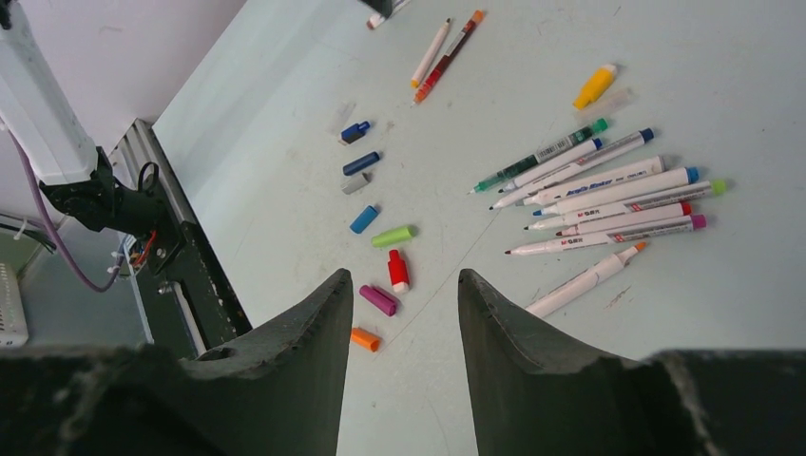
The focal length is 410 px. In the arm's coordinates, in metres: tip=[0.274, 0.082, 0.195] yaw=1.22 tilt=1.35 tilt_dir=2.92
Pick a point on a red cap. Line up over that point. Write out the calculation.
Red cap: at (398, 273)
Where the gripper would land: (533, 345)
Error right in the picture ≈ -0.107 m
Error up in the picture ≈ 0.069 m
Picture right, in the arm's axes = (cos(yaw), sin(yaw)) = (cos(1.22), sin(1.22)) = (0.344, 0.939)
Picture up, in the arm's axes = (-sin(yaw), cos(yaw)) = (-0.939, 0.344)
Move = error right * picture right + error up * picture up = -0.107 * (0.344, 0.939) + 0.069 * (-0.939, 0.344) = (-0.102, -0.077) m
Goal = tip + move = (0.274, 0.082) + (-0.102, -0.077) = (0.172, 0.005) m
Length of the move = sqrt((-0.102)^2 + (-0.077)^2) = 0.128 m
Lined up before the move (within 0.02 m)? 0.128 >= 0.02, so no
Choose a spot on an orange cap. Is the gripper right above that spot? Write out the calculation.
Orange cap: at (362, 337)
Where the gripper would land: (533, 345)
Error right in the picture ≈ -0.147 m
Error up in the picture ≈ 0.018 m
Picture right, in the arm's axes = (cos(yaw), sin(yaw)) = (cos(1.22), sin(1.22)) = (0.344, 0.939)
Picture up, in the arm's axes = (-sin(yaw), cos(yaw)) = (-0.939, 0.344)
Move = error right * picture right + error up * picture up = -0.147 * (0.344, 0.939) + 0.018 * (-0.939, 0.344) = (-0.067, -0.132) m
Goal = tip + move = (0.274, 0.082) + (-0.067, -0.132) = (0.207, -0.050) m
Length of the move = sqrt((-0.067)^2 + (-0.132)^2) = 0.148 m
Lined up (within 0.02 m)? 0.148 >= 0.02, so no
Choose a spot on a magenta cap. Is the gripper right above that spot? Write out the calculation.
Magenta cap: at (381, 299)
Where the gripper would land: (533, 345)
Error right in the picture ≈ -0.126 m
Error up in the picture ≈ 0.049 m
Picture right, in the arm's axes = (cos(yaw), sin(yaw)) = (cos(1.22), sin(1.22)) = (0.344, 0.939)
Picture up, in the arm's axes = (-sin(yaw), cos(yaw)) = (-0.939, 0.344)
Move = error right * picture right + error up * picture up = -0.126 * (0.344, 0.939) + 0.049 * (-0.939, 0.344) = (-0.089, -0.101) m
Goal = tip + move = (0.274, 0.082) + (-0.089, -0.101) = (0.185, -0.019) m
Length of the move = sqrt((-0.089)^2 + (-0.101)^2) = 0.135 m
Lined up (within 0.02 m)? 0.135 >= 0.02, so no
